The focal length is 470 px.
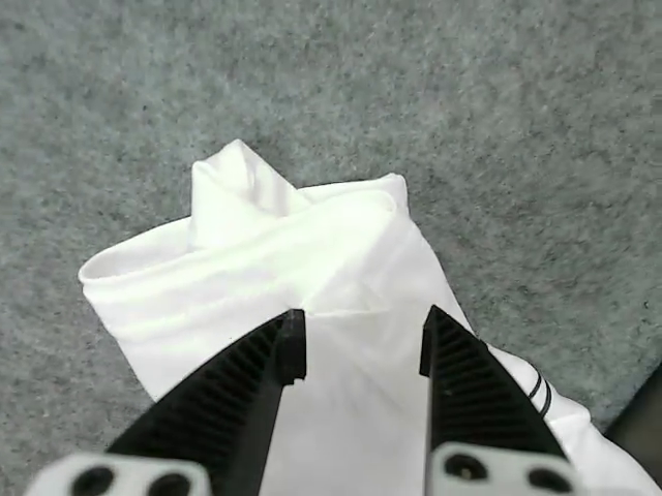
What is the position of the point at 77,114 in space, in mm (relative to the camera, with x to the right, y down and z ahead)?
(-80, -42, 155)

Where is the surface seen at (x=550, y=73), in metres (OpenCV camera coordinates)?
(0.083, -0.061, 0.170)

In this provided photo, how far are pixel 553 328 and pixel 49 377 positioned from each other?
0.686ft

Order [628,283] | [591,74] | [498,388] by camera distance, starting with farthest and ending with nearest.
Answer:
[628,283]
[591,74]
[498,388]

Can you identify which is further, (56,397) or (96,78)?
(56,397)

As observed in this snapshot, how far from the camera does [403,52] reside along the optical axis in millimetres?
162

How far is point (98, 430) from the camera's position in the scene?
0.635ft

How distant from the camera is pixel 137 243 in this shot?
163 millimetres

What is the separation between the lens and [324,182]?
0.173m

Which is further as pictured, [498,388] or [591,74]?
[591,74]

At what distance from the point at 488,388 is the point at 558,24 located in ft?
0.446

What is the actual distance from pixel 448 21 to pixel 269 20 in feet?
0.198

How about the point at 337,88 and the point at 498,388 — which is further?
the point at 337,88

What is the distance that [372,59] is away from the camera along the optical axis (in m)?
0.161

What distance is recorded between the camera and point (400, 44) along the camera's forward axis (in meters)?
0.161

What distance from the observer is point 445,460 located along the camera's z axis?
0.074 metres

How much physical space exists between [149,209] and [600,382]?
212mm

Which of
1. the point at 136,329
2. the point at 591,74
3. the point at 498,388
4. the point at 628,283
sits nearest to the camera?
the point at 498,388

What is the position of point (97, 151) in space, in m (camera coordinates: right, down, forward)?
(-0.075, -0.031, 0.159)

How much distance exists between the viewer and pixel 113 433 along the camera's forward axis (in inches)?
7.70

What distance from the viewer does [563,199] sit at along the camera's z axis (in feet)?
0.614

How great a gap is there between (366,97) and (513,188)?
0.224 ft
